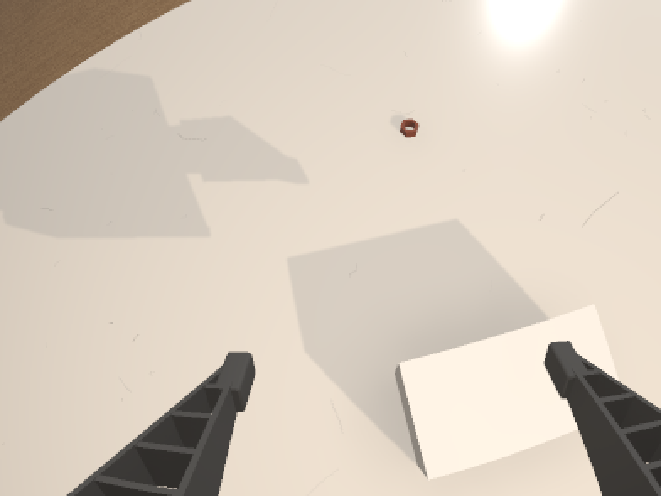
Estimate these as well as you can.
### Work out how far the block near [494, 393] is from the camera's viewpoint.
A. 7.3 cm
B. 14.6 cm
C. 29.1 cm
B. 14.6 cm

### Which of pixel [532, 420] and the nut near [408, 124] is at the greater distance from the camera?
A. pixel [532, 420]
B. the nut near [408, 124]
B. the nut near [408, 124]

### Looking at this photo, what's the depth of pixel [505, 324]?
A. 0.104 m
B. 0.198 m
B. 0.198 m

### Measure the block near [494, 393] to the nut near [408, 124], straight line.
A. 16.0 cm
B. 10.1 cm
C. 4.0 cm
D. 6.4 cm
A. 16.0 cm

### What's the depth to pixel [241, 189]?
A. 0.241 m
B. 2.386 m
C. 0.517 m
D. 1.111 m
A. 0.241 m

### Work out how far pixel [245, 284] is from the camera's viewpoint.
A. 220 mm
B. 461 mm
A. 220 mm

